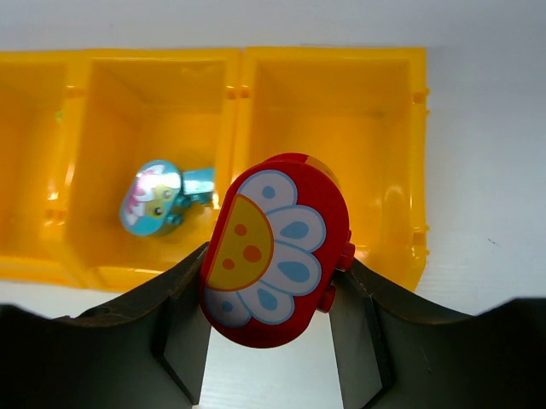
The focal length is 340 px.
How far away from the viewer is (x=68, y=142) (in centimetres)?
23.3

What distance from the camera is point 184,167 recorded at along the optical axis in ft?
0.982

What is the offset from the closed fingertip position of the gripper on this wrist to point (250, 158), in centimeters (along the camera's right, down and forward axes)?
(-1.3, -5.0, 7.2)

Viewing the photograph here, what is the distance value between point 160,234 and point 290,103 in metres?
0.153

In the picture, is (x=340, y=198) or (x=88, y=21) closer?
(x=340, y=198)

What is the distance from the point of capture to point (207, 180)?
0.854 feet

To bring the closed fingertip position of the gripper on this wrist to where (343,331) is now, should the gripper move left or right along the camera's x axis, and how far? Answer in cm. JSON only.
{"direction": "right", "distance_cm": 2.4}

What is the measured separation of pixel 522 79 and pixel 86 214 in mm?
361

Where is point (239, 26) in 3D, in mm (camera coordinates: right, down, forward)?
(-29, -167, 315)

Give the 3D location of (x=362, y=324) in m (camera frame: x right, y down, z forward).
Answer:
(0.024, 0.031, 0.086)

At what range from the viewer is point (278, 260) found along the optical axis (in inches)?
4.01

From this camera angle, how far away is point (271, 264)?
0.336 feet

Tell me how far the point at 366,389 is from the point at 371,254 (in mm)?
195

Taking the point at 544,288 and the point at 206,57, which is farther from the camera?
the point at 544,288

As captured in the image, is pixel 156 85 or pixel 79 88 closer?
pixel 79 88

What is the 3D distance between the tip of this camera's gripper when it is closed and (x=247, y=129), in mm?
97

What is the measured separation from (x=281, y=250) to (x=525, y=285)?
0.250 metres

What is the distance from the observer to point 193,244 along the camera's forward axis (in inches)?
11.37

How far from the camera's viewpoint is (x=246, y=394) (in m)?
0.268

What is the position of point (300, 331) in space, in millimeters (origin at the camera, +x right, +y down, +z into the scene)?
(10, 41, 106)

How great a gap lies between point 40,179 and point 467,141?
384 mm

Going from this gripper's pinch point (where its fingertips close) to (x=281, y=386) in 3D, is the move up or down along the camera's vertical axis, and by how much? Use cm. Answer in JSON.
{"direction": "down", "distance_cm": 12.5}

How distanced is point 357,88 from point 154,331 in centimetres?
22.5

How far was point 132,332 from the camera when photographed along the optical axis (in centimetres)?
6.4

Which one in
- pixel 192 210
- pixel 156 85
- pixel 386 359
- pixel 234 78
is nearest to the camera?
pixel 386 359

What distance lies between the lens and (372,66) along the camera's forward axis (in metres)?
0.220

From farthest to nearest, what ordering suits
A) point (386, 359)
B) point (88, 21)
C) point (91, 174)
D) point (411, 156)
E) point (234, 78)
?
point (88, 21)
point (91, 174)
point (234, 78)
point (411, 156)
point (386, 359)
